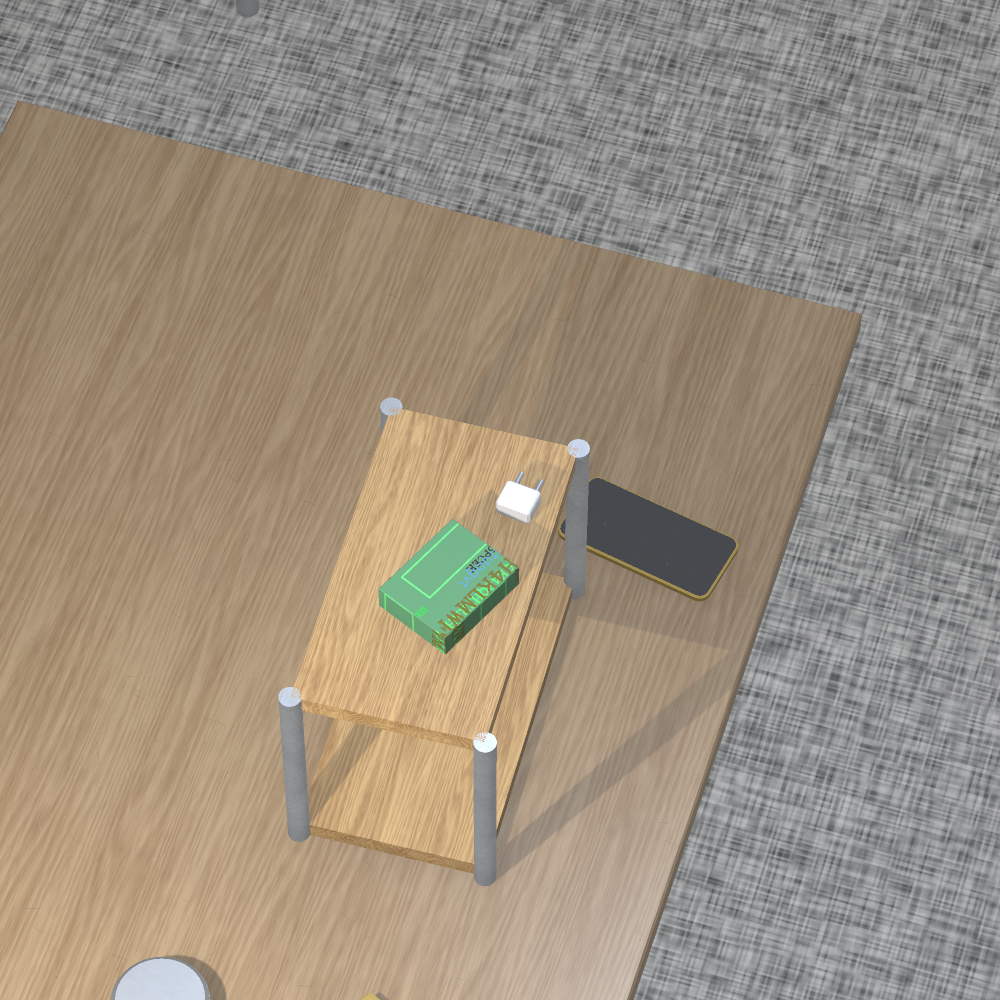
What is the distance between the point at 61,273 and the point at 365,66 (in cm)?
118.0

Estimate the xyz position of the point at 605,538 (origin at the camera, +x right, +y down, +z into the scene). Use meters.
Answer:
(0.097, 0.035, 4.094)

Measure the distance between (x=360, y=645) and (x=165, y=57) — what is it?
69.93 inches

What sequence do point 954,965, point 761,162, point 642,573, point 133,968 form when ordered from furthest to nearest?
1. point 761,162
2. point 954,965
3. point 642,573
4. point 133,968

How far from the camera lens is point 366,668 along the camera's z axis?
147.85 inches

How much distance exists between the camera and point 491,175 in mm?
5290

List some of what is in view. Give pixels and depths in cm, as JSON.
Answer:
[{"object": "phone", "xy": [655, 540], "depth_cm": 409.3}, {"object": "charger", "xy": [519, 500], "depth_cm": 383.0}]

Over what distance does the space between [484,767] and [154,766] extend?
37.8cm

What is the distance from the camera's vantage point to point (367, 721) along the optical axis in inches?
147.18

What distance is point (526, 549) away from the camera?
3.824 meters

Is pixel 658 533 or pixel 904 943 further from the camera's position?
pixel 904 943

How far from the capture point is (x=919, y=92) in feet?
17.599

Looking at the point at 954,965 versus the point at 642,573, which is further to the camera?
the point at 954,965

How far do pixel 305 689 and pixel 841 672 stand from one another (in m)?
1.276

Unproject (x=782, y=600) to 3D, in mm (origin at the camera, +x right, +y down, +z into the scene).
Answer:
(315, 112, 4952)

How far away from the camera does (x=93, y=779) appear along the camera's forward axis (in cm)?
395.7

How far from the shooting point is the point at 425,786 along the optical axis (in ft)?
12.905

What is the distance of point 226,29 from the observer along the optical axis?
17.773ft
